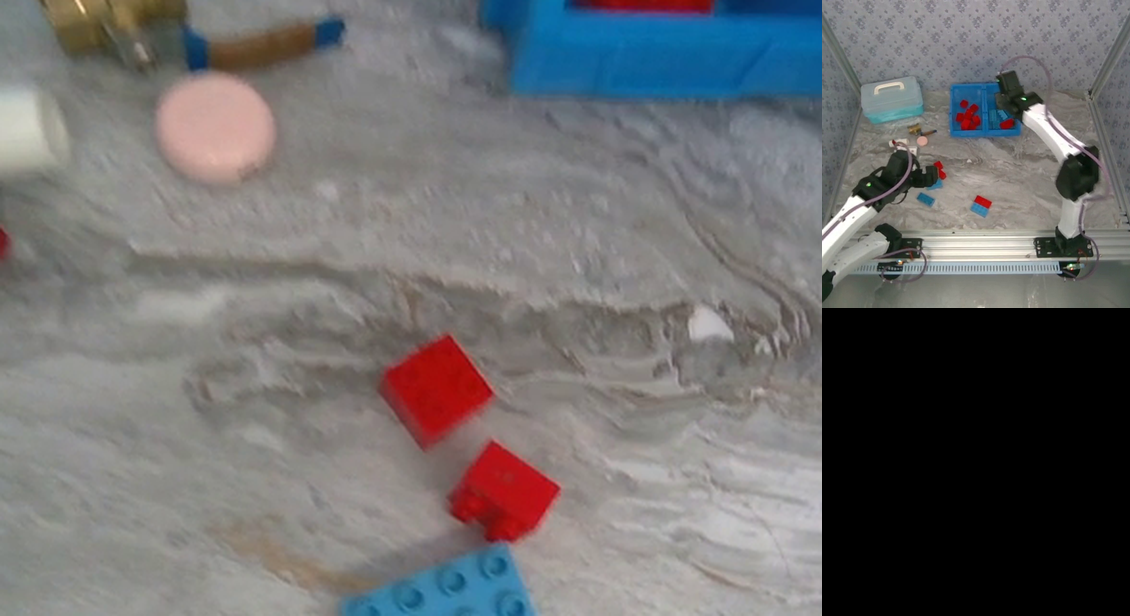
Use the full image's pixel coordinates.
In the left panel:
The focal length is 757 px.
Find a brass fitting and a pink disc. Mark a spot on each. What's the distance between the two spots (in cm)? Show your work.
Brass fitting: at (108, 3), depth ~ 30.9 cm
Pink disc: at (215, 127), depth ~ 31.0 cm
Gap across the image ~ 6.9 cm
Depth gap = 31.0 - 30.9 = 0.1 cm
Total distance = sqrt(gap across the image**2 + depth gap**2) = sqrt(6.9**2 + 0.1**2) = 6.9 cm
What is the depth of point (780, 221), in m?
0.364
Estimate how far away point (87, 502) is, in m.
0.273
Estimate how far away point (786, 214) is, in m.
0.366
